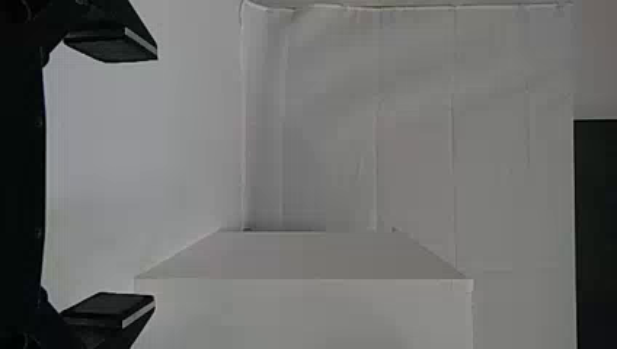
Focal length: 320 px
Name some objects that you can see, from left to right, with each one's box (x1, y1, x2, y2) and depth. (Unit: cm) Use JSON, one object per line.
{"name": "white fabric sheet", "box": [242, 3, 575, 349], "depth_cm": 95.3}
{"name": "black panel", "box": [575, 121, 617, 349], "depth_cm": 98.2}

